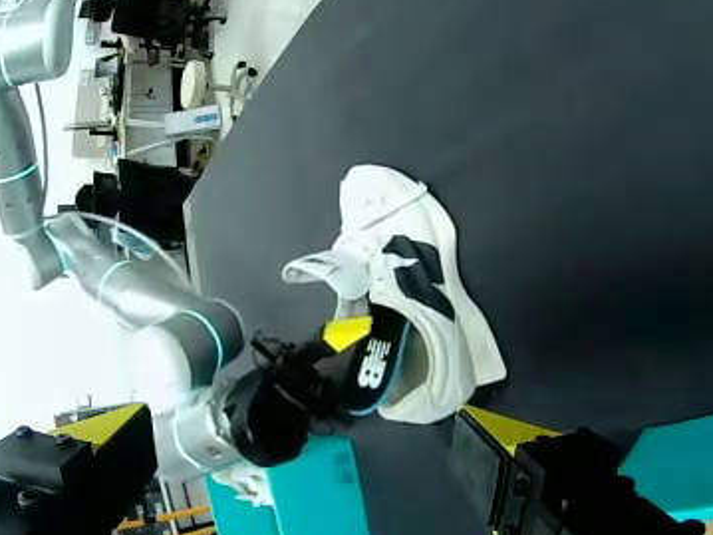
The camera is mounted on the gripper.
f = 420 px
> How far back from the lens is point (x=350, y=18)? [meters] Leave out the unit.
0.524
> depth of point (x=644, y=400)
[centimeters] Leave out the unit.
26.9
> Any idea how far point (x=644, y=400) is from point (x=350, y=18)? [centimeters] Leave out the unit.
57.6
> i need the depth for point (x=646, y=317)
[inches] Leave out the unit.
10.7
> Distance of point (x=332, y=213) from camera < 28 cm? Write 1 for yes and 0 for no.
0
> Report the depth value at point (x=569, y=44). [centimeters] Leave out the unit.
29.8
